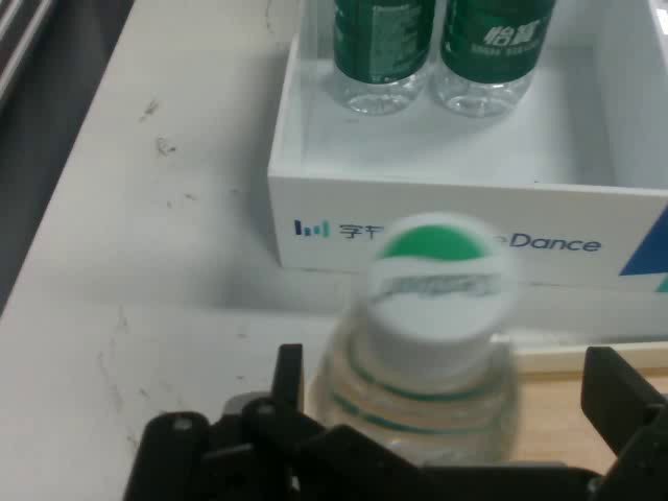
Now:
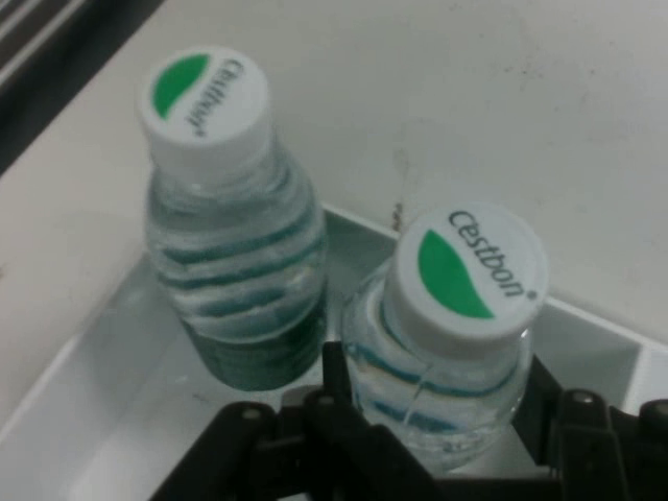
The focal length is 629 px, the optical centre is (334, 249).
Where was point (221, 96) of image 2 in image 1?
out of view
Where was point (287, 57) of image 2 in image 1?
out of view
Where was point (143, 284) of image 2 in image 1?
[307, 24]
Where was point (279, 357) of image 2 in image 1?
[420, 23]
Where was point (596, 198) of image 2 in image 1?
out of view
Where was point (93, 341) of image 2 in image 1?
[300, 50]
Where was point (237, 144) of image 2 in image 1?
out of view
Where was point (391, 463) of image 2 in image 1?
on the gripper
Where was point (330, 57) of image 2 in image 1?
out of view
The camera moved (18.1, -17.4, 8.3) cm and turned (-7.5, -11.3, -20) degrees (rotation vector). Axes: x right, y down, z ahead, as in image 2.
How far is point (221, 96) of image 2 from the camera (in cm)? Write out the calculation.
Match in image 1: out of view, so can't triangulate
Estimated depth ≈ 14.4 cm
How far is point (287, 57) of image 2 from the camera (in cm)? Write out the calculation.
Match in image 1: out of view, so can't triangulate
Estimated depth ≈ 38.3 cm
